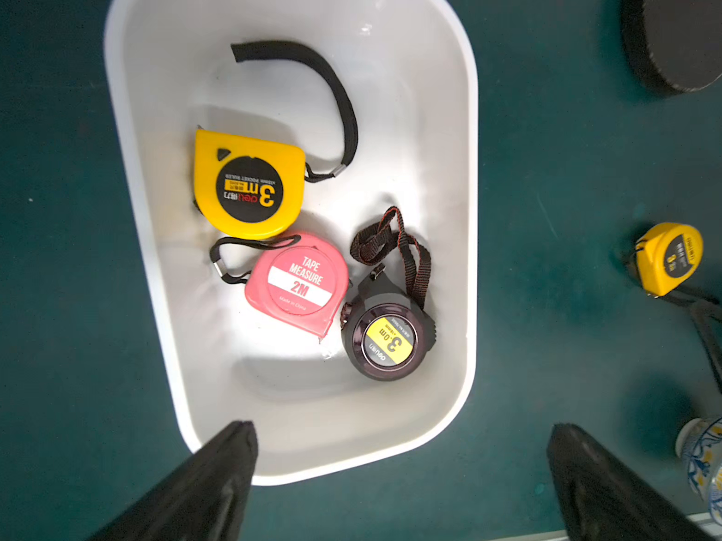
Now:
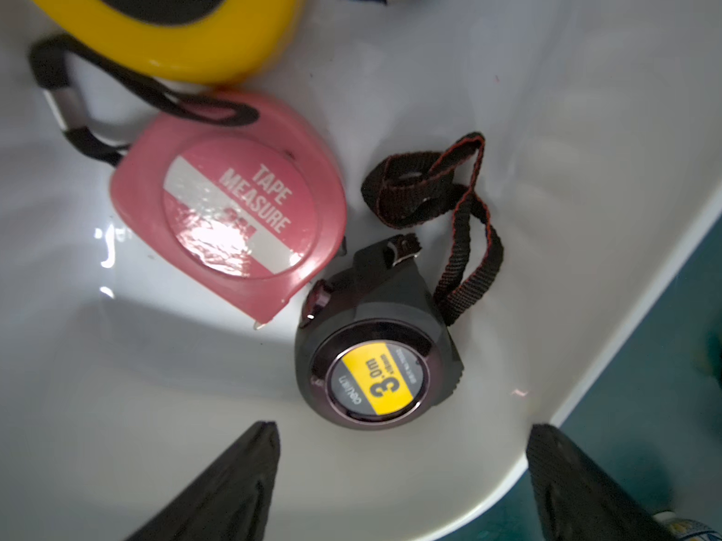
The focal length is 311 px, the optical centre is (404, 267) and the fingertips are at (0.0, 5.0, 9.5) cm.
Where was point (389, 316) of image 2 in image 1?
[380, 302]
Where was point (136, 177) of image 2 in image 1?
[256, 283]
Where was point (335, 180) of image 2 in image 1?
[338, 253]
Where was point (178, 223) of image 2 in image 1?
[276, 297]
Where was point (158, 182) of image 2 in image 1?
[265, 281]
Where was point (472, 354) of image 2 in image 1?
[438, 315]
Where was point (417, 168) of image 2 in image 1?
[372, 232]
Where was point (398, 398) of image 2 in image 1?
[404, 349]
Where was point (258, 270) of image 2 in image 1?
[314, 307]
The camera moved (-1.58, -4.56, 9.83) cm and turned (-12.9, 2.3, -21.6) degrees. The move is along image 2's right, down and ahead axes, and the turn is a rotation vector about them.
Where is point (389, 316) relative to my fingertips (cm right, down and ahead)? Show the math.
Same point in image 1: (380, 302)
Lens distortion: small
Without the rotation = (380, 302) rotated by (12.9, -2.3, 21.6) degrees = (369, 220)
Disparity in y = 220 − 316 = -96 px
Pixels from centre = 220 − 267 = -47 px
Depth = (focal length × move down − pixels from centre × move ahead) / disparity = (311 × (-4.56) − (-47) × 9.83) / (-96) = (-1418.16 − (-462.01)) / (-96) = -956.15 / (-96) = 10.0 cm
Right of the camera = (x − centre x) × depth / focal length = (389 − 404) × 10.0 / 311 = -0.5 cm
Down from the camera = (y − centre y) × depth / focal length = (316 − 267) × 10.0 / 311 = 1.6 cm
Offset = (right, down, depth) − fingertips = (-0.5, 1.6, 10.0) − (0.0, 5.0, 9.5) = (-0.5, -3.4, 0.5) cm
Between the fingers? no
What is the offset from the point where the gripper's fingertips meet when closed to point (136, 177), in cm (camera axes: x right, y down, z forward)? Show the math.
Same point in image 1: (256, 283)
Lens distortion: small
Without the rotation = (256, 283) rotated by (12.9, -2.3, 21.6) degrees = (253, 152)
Disparity in x = 253 − 136 = 117 px
Pixels from centre = 253 − 404 = -151 px
Depth = (focal length × move right − pixels from centre × move ahead) / disparity = (311 × (-1.58) − (-151) × 9.83) / 117 = (-491.38 − (-1484.33)) / 117 = 992.95 / 117 = 8.5 cm
Right of the camera = (x − centre x) × depth / focal length = (136 − 404) × 8.5 / 311 = -7.3 cm
Down from the camera = (y − centre y) × depth / focal length = (177 − 267) × 8.5 / 311 = -2.5 cm
Offset = (right, down, depth) − fingertips = (-7.3, -2.5, 8.5) − (0.0, 5.0, 9.5) = (-7.3, -7.5, -1.0) cm
Between the fingers? no
